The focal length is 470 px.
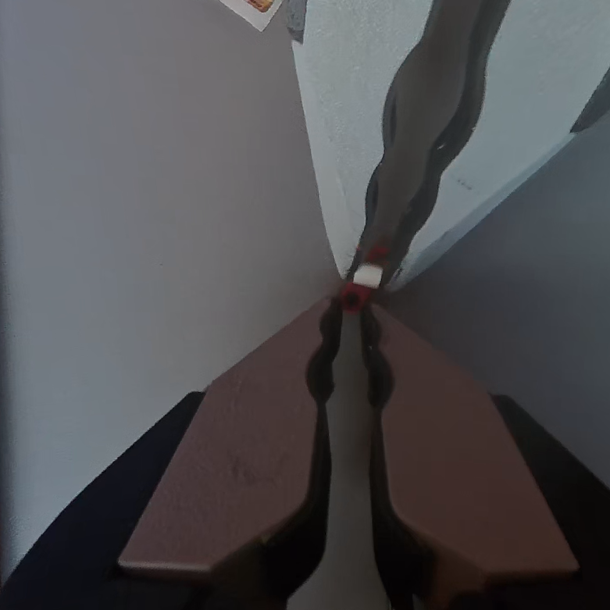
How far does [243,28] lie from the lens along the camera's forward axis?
166 millimetres

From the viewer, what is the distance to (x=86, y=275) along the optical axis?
0.483 feet

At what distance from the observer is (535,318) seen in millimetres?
161

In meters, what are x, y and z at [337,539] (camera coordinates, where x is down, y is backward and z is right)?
(0.075, -0.141, 0.011)

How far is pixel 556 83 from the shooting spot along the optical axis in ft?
0.304

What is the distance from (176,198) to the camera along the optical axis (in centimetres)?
15.4

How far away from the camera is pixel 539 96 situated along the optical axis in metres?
0.095

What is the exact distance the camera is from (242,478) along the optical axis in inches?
2.99

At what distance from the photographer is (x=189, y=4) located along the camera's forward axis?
0.165 metres

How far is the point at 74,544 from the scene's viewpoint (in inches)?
2.67
